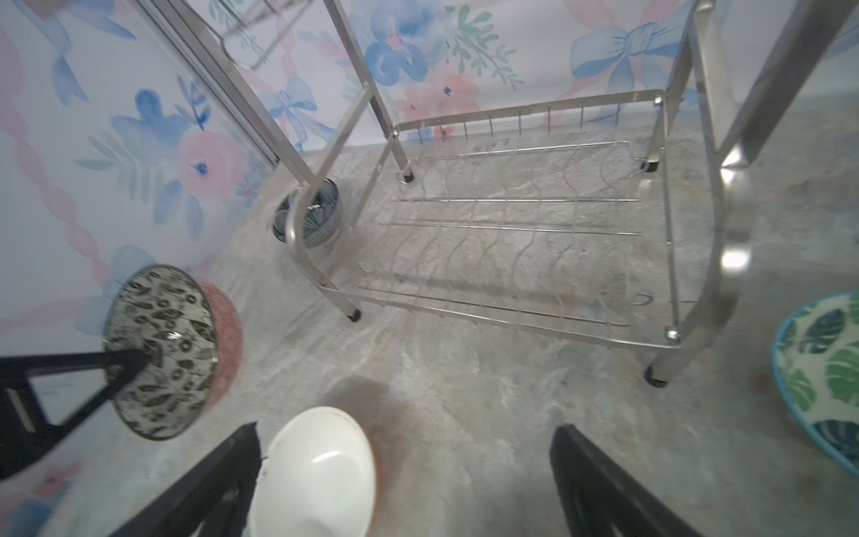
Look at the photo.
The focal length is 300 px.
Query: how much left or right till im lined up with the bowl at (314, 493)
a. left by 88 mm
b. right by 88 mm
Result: a
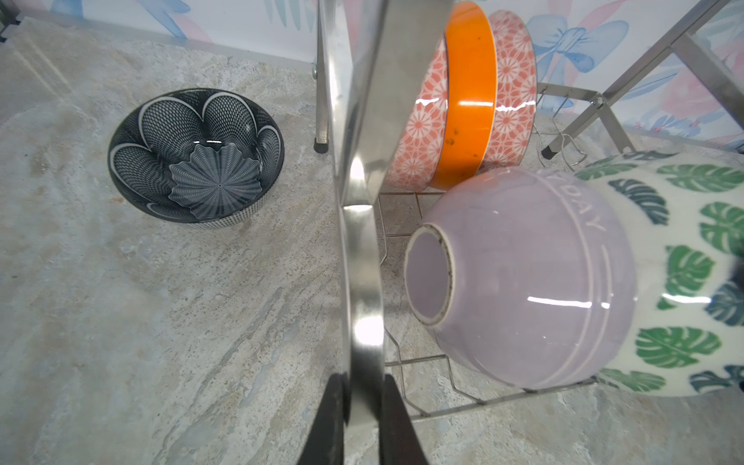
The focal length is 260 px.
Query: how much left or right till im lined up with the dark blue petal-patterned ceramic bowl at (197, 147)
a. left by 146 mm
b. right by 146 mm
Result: a
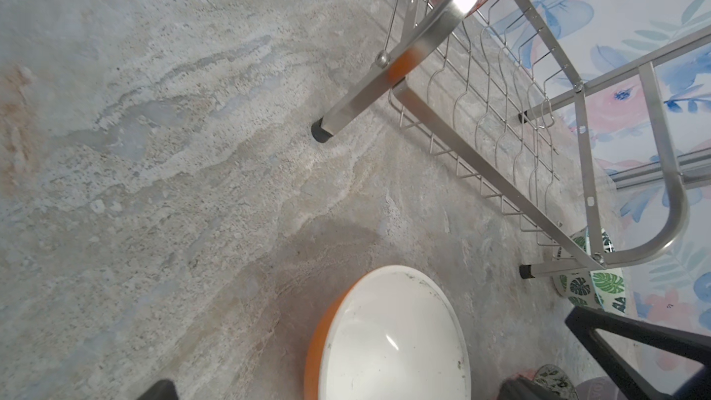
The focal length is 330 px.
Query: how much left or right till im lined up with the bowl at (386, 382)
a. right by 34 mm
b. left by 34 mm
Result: a
